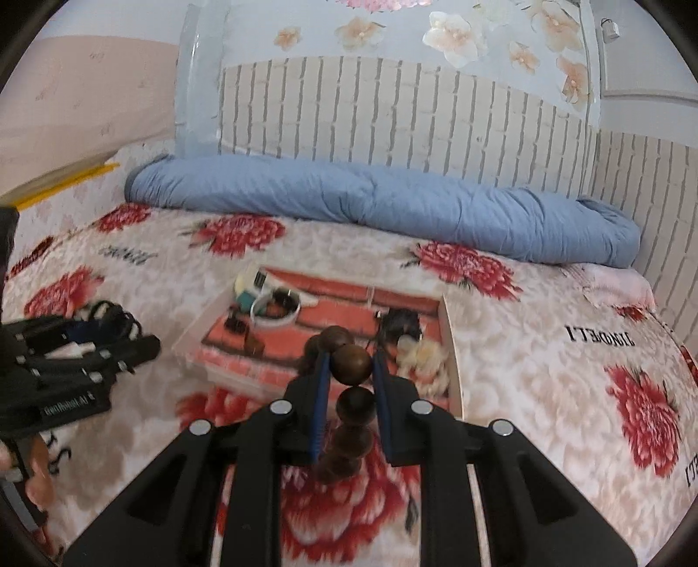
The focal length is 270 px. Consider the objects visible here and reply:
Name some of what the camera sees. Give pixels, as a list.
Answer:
- brown wooden bead bracelet (351, 364)

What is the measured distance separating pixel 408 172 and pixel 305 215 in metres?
0.372

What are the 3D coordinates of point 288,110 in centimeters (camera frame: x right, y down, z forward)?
(-26.6, -76.2, 96.7)

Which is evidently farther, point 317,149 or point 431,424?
point 317,149

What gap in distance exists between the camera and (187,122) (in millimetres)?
994

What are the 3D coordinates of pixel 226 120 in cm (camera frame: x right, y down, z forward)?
(-58.9, -79.0, 100.8)

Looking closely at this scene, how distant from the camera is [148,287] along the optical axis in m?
0.398

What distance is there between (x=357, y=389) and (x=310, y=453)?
0.171ft

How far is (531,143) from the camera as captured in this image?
85.5 centimetres

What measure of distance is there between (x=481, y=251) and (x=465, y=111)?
0.651 metres

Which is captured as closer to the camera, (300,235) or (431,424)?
(431,424)

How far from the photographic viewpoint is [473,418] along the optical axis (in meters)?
0.259

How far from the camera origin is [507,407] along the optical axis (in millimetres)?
266

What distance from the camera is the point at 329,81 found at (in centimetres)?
88.2

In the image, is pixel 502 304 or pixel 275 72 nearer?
pixel 502 304

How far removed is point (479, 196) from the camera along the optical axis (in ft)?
2.382

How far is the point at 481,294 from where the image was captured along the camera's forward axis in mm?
485
